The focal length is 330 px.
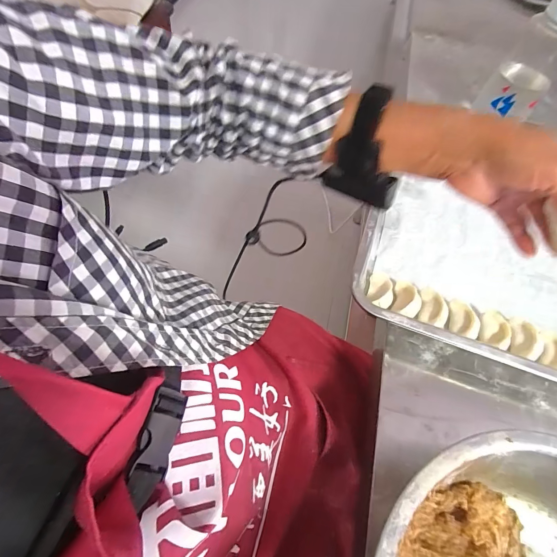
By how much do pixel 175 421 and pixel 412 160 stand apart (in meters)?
0.264

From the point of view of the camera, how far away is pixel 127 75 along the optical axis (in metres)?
0.206

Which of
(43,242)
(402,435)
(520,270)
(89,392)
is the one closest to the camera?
(89,392)

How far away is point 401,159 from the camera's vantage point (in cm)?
26.0

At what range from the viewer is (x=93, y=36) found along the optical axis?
190mm

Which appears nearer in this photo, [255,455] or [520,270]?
[255,455]

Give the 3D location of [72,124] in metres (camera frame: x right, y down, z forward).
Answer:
(-0.114, -0.085, 0.185)

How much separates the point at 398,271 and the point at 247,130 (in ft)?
0.886

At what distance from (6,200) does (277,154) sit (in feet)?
0.648

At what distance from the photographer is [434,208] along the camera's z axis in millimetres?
499

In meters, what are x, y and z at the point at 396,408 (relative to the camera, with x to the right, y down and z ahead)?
(0.125, 0.137, 0.353)

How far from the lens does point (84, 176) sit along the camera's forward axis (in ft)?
0.702

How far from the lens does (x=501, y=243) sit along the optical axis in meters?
0.478

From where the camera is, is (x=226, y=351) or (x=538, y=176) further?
(x=226, y=351)

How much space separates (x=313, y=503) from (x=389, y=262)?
0.972ft

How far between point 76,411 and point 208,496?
0.146 metres

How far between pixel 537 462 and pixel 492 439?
5.7cm

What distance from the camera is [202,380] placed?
0.904 feet

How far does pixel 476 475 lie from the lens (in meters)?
0.301

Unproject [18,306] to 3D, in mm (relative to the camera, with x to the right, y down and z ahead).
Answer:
(-117, 13, 151)

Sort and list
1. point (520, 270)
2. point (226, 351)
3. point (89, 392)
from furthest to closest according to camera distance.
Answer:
point (520, 270)
point (226, 351)
point (89, 392)

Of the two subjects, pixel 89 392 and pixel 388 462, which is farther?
pixel 388 462

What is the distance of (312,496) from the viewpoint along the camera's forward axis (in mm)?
359
